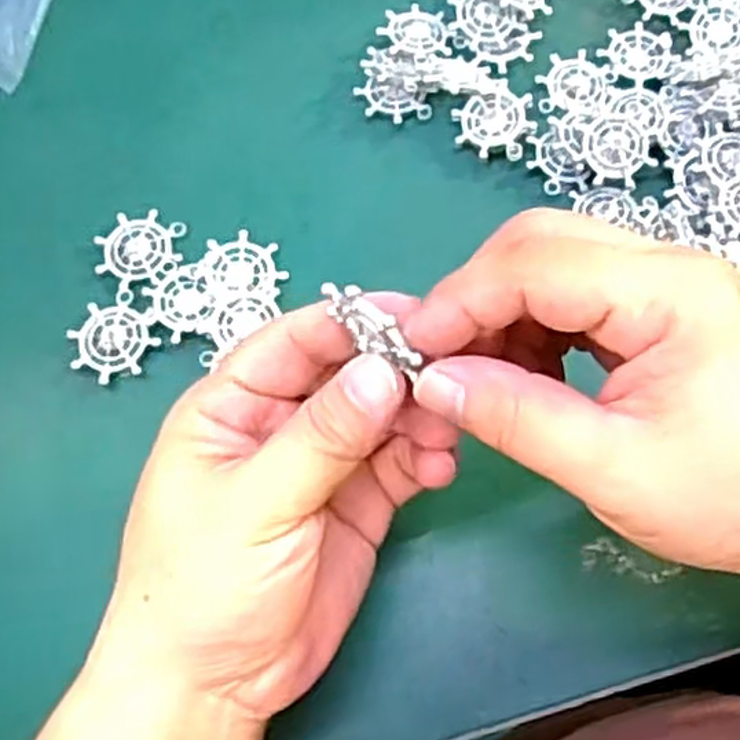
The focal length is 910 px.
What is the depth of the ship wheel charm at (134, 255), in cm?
35.3
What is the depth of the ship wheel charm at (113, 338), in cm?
33.9
